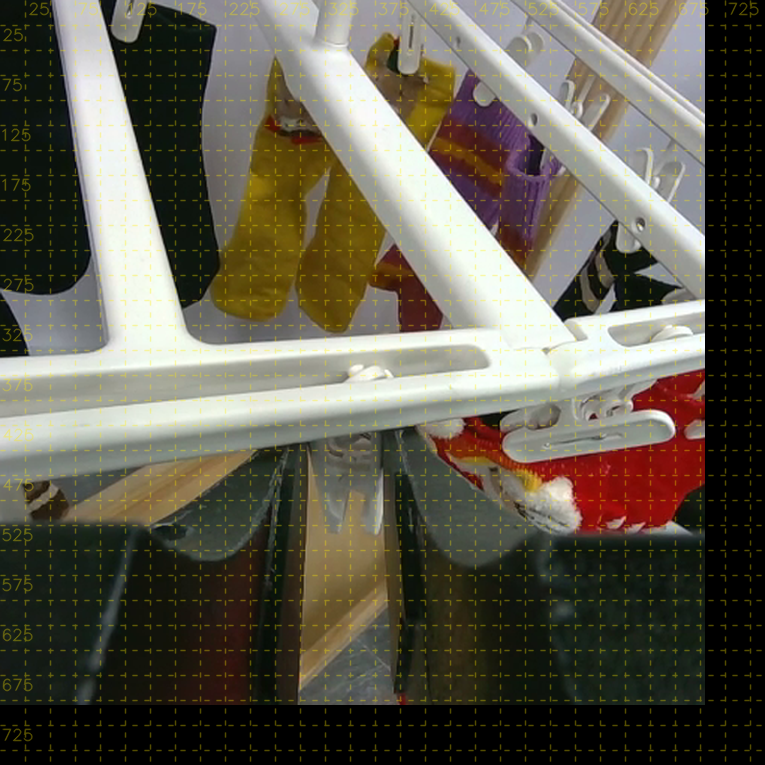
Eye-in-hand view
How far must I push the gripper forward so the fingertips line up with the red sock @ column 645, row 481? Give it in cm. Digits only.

3.5

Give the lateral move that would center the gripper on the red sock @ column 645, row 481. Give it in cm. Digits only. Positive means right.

12.8

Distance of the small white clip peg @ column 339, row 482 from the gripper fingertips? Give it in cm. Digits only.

2.2

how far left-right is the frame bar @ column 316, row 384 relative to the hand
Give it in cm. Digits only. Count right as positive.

-0.6

